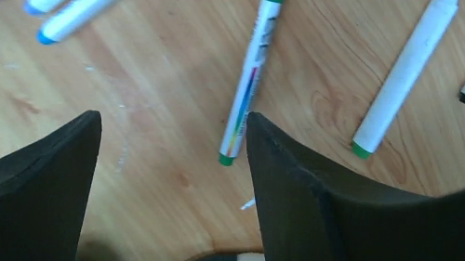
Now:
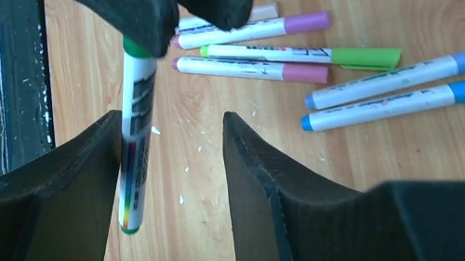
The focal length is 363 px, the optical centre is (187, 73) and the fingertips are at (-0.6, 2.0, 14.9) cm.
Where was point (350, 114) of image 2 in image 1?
[84, 6]
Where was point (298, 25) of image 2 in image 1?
out of view
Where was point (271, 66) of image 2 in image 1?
out of view
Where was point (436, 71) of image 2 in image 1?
out of view
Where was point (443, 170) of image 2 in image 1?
[201, 22]
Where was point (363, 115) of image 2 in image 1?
[97, 1]
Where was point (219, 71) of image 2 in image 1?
out of view
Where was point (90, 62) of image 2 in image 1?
out of view
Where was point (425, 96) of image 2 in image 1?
out of view
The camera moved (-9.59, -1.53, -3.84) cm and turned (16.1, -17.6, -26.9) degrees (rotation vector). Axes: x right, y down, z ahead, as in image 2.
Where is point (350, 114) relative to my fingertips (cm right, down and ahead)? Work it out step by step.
Same point in image 1: (84, 6)
Lens distortion: small
Corrected for the turn = (84, 6) rotated by (-16.1, 17.6, 26.9) degrees = (212, 94)
Shift in x = 212 − 350 = -138 px
Pixels from centre = 212 − 187 = 25 px
Depth = (focal length × move right − pixels from centre × move ahead) ÷ shift = (363 × (-9.59) − 25 × (-3.84)) ÷ (-138) = (-3481.17 − (-96)) ÷ (-138) = -3385.17 ÷ (-138) = 24.5 cm
Right of the camera = (x − centre x) × depth ÷ focal length = (350 − 187) × 24.5 ÷ 363 = 11.0 cm
Down from the camera = (y − centre y) × depth ÷ focal length = (114 − 73) × 24.5 ÷ 363 = 2.8 cm
From the fingertips = (right, down, depth) − fingertips = (11.0, 2.8, 24.5) − (-0.6, 2.0, 14.9) = (11.6, 0.8, 9.6) cm
Is that point where the fingertips would close? no
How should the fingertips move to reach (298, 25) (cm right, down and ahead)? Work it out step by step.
Same point in image 1: out of view, so can't triangulate
Depth ≈ 26.0 cm
Right of the camera = (x − centre x) × depth ÷ focal length = (298 − 187) × 26.0 ÷ 363 = 8.0 cm
Down from the camera = (y − centre y) × depth ÷ focal length = (25 − 73) × 26.0 ÷ 363 = -3.4 cm
From the fingertips = (right, down, depth) − fingertips = (8.0, -3.4, 26.0) − (-0.6, 2.0, 14.9) = (8.6, -5.4, 11.1) cm
Is that point where the fingertips would close? no
